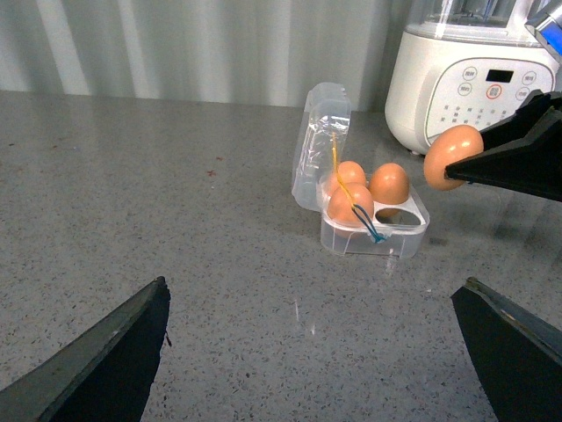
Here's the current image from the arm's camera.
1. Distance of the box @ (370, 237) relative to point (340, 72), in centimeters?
51.1 centimeters
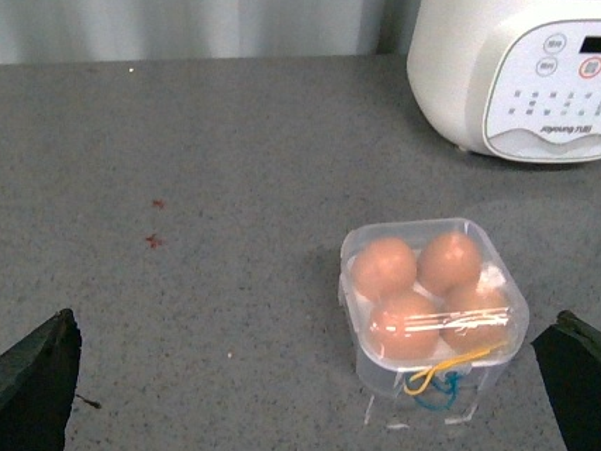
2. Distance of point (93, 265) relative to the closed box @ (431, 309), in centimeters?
25.0 centimeters
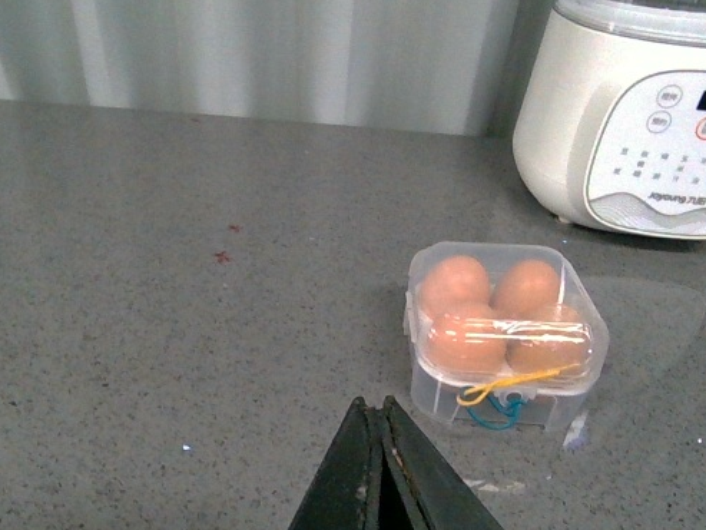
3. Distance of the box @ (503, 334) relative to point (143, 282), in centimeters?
25.2 centimeters
